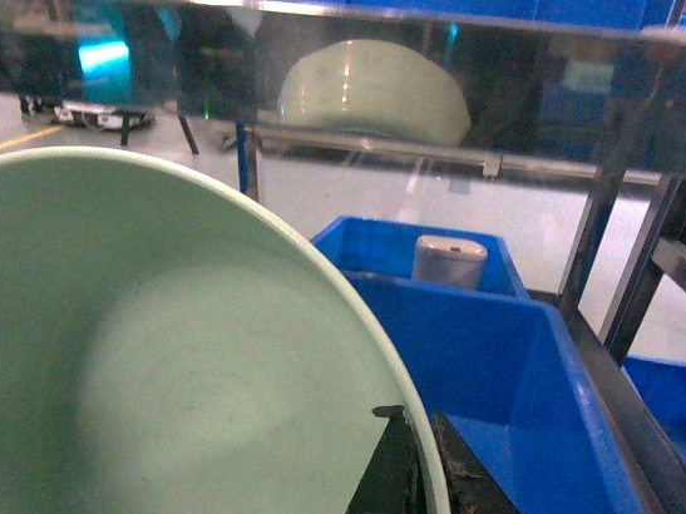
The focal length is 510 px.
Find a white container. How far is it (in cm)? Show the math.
Pixel: (449, 261)
Opposite edges: (414, 254), (485, 268)
Size in pixels = sqrt((485 - 414)^2 + (268 - 254)^2) = 72 px
Real size ≈ 12.7 cm
Distance from the camera = focal length * real size / size in pixels = 510 * 12.7 / 72 = 90.0 cm
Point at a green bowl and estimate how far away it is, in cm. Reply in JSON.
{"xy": [149, 401], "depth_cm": 12.3}
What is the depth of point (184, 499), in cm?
12.5
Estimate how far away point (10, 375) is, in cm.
11.8
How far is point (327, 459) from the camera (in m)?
0.113
